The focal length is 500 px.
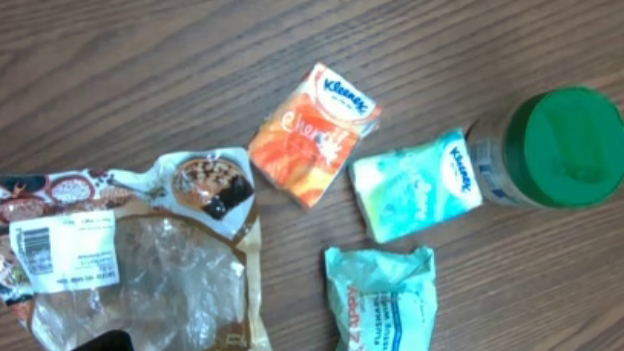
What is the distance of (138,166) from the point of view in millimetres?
312

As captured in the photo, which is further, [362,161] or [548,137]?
[362,161]

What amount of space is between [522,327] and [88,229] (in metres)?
0.277

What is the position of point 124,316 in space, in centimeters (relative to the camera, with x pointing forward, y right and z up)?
(27.5, -9.7, -7.4)

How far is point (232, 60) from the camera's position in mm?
320

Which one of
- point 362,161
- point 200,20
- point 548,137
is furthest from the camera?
point 200,20

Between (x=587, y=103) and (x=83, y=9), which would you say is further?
(x=83, y=9)

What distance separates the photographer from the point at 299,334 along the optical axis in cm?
31.5

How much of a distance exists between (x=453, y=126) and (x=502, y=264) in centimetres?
10.1

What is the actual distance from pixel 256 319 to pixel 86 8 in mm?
209

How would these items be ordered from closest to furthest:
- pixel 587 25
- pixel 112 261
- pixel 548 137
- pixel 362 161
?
pixel 548 137
pixel 112 261
pixel 362 161
pixel 587 25

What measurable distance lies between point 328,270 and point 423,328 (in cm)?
6.8

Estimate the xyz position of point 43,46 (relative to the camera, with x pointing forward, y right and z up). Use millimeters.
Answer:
(312, -153, 74)

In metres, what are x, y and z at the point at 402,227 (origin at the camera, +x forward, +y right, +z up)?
(0.297, 0.055, -0.032)

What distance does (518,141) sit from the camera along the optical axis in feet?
0.824

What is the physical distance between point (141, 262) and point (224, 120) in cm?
9.7

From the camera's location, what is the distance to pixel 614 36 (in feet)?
1.127

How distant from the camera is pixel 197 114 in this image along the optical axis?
317 millimetres

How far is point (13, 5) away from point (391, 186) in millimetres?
241

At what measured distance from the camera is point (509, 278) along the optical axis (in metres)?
0.329

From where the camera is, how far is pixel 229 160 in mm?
295

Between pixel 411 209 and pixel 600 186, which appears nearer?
pixel 600 186

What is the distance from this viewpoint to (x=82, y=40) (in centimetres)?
31.4
